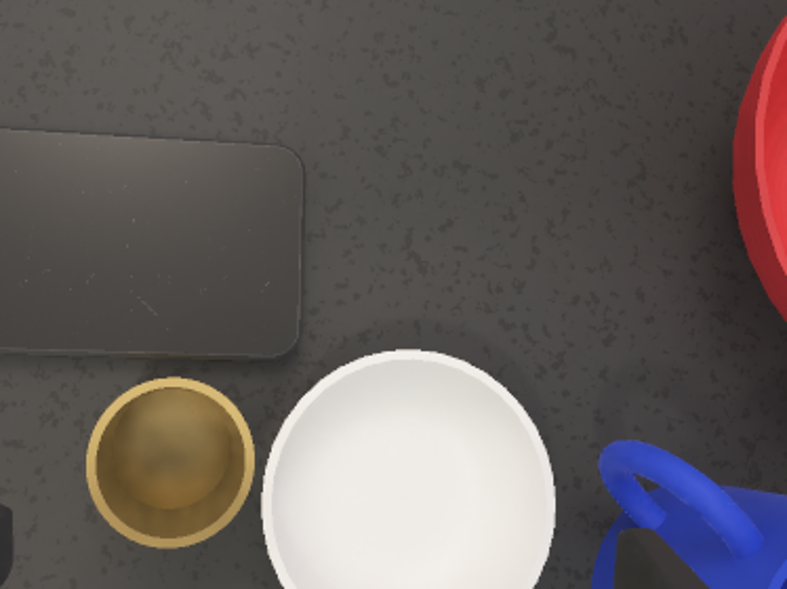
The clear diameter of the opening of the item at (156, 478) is 4.0 centimetres.
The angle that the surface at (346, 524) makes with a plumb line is 90 deg.
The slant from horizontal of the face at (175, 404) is 0 deg.
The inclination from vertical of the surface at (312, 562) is 43 deg.
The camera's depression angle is 74 deg.
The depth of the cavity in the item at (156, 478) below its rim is 6.3 centimetres.
